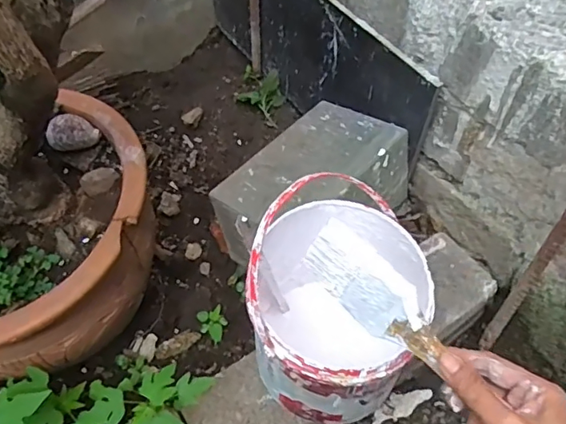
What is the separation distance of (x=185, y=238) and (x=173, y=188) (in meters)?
0.110

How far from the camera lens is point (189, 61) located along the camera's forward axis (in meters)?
1.163

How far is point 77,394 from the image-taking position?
0.606 metres

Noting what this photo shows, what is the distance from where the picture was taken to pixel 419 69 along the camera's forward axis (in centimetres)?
68.2

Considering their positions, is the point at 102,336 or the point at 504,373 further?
the point at 102,336

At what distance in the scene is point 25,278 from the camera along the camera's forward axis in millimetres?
572

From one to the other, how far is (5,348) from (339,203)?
1.226 feet

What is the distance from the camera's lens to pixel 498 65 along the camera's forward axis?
1.967 feet

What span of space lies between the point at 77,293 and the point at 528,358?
1.943ft

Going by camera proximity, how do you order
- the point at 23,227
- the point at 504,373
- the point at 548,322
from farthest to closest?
the point at 548,322, the point at 23,227, the point at 504,373

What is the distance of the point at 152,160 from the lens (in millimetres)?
956

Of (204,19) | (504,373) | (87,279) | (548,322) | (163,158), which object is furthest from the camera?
(204,19)

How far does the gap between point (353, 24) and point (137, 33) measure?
20.28 inches

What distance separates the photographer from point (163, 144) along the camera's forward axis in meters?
0.975

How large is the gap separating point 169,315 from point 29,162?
308 mm

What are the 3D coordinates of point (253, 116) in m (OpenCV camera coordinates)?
(-0.059, -0.186, 1.016)

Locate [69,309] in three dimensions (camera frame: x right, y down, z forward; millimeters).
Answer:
(-221, 100, 536)

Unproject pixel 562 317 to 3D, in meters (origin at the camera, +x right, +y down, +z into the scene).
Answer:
(0.338, 0.128, 0.661)

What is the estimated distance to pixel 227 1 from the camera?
3.540 ft

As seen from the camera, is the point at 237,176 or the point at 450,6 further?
the point at 237,176

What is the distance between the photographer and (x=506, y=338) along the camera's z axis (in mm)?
742

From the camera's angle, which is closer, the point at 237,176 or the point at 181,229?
the point at 237,176

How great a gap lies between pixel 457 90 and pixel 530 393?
0.409 metres
